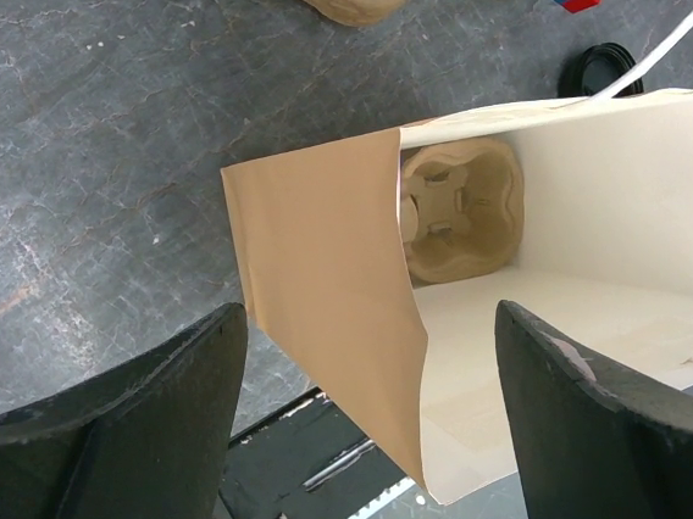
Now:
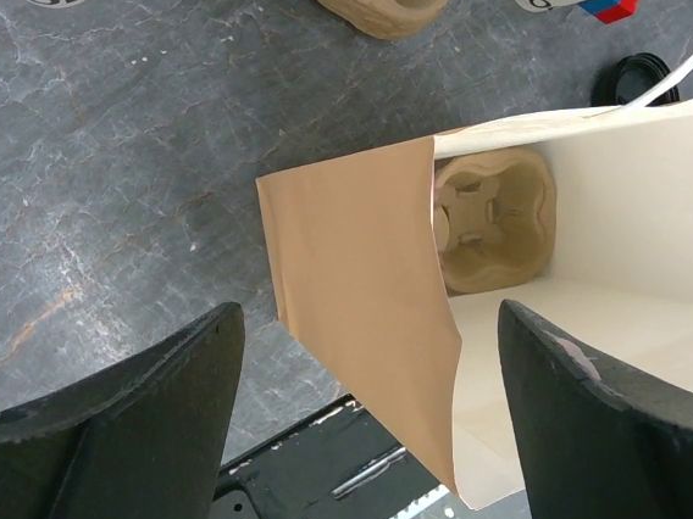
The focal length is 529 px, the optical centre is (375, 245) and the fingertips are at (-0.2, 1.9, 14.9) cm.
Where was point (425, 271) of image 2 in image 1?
[391, 264]
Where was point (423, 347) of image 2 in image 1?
[391, 342]
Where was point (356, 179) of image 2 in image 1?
[322, 171]
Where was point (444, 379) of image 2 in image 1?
[412, 373]
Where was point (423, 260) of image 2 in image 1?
[390, 253]
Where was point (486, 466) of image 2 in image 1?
[455, 459]
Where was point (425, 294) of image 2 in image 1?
[391, 288]
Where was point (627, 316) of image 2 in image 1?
[594, 304]
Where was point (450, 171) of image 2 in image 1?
[419, 160]
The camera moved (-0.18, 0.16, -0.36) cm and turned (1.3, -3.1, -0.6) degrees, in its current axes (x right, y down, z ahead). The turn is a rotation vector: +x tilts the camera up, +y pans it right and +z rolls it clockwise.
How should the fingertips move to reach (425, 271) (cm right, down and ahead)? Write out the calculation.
Same point in image 1: (391, 264)
Lens distortion: small
Without the rotation = (391, 264) rotated by (-1.3, 3.1, 0.6) degrees = (419, 276)
Disparity in x = 419 - 425 = -6 px, too small to triangulate
Depth by eye ~ 15.7 cm
Right of the camera = (x - centre x) * depth / focal length = (425 - 375) * 15.7 / 529 = 1.5 cm
Down from the camera = (y - centre y) * depth / focal length = (271 - 245) * 15.7 / 529 = 0.8 cm
From the fingertips = (right, down, depth) - fingertips = (1.5, 0.8, 15.7) - (-0.2, 1.9, 14.9) = (1.7, -1.1, 0.8) cm
Between the fingers? maybe
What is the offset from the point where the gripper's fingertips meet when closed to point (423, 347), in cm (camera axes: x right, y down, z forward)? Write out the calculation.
Same point in image 1: (391, 342)
Lens distortion: small
Without the rotation = (391, 342) rotated by (-1.3, 3.1, 0.6) degrees = (419, 355)
Disparity in y = 355 - 347 = 8 px, too small to triangulate
Depth by eye ~ 16.7 cm
Right of the camera = (x - centre x) * depth / focal length = (423 - 375) * 16.7 / 529 = 1.5 cm
Down from the camera = (y - centre y) * depth / focal length = (347 - 245) * 16.7 / 529 = 3.2 cm
From the fingertips = (right, down, depth) - fingertips = (1.5, 3.2, 16.7) - (-0.2, 1.9, 14.9) = (1.7, 1.3, 1.8) cm
Between the fingers? no
